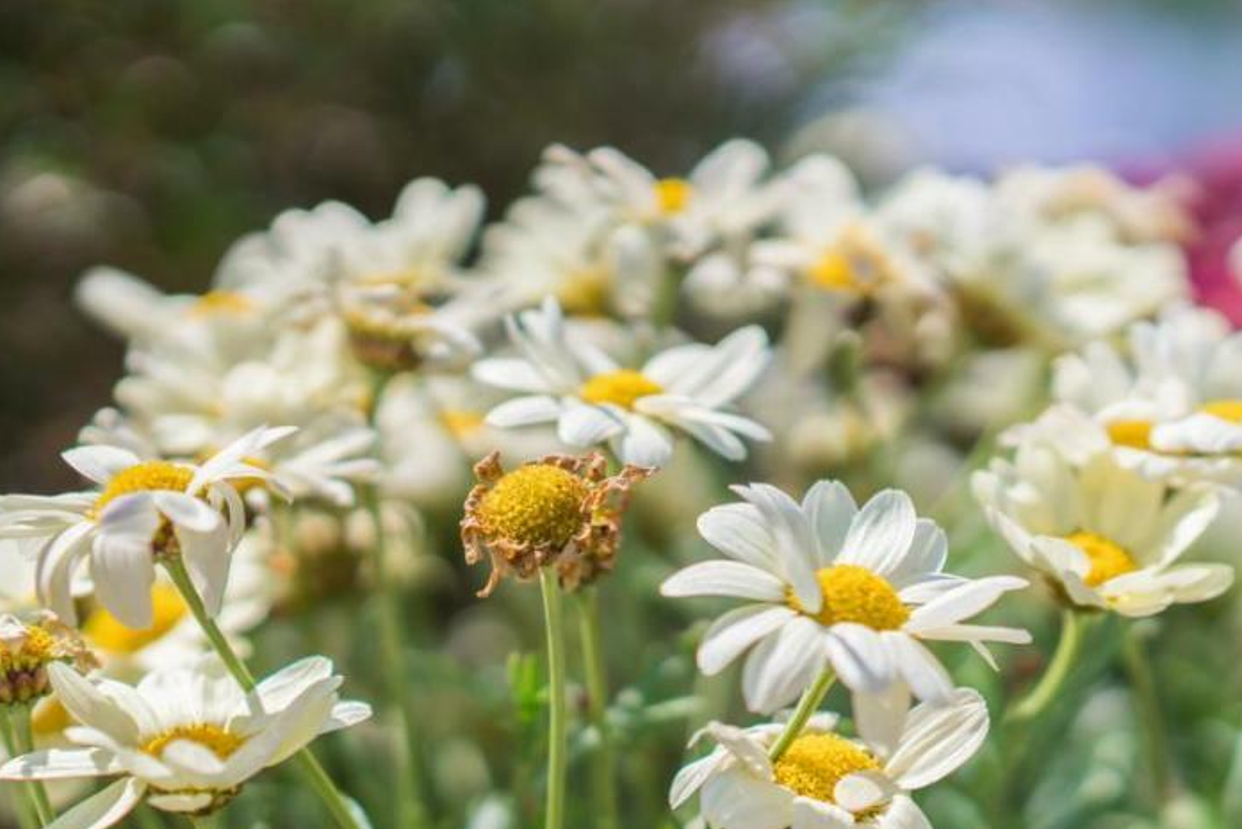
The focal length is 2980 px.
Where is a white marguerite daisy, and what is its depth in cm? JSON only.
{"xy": [180, 740], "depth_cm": 33.1}
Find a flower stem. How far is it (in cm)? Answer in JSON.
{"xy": [556, 769], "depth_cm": 35.1}
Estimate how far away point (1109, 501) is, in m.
0.384
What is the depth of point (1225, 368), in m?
0.414
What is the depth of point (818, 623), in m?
0.337
